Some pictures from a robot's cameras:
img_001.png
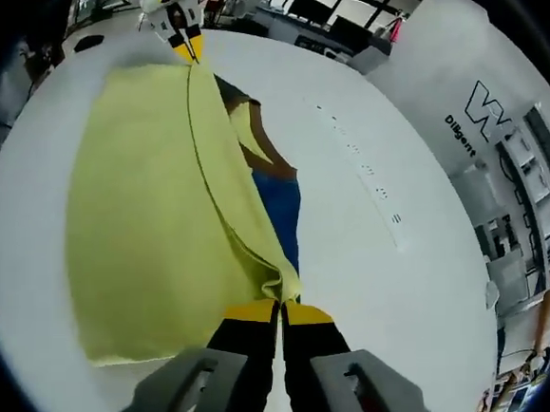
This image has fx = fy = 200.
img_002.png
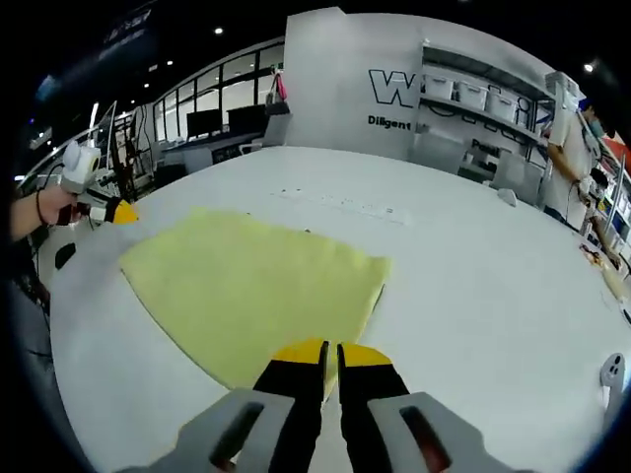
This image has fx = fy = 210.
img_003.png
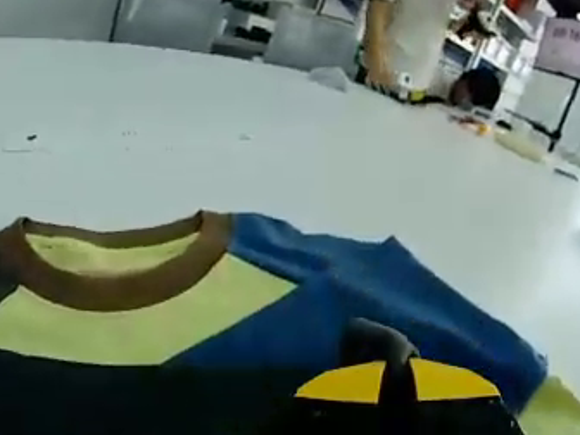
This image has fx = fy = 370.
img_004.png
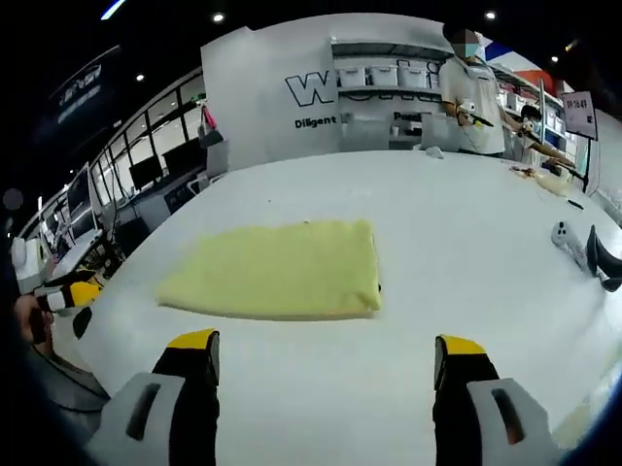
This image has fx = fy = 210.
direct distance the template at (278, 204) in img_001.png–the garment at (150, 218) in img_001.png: 10.6 cm
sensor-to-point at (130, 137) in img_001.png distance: 14.7 cm
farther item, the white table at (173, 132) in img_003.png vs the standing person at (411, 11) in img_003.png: the standing person
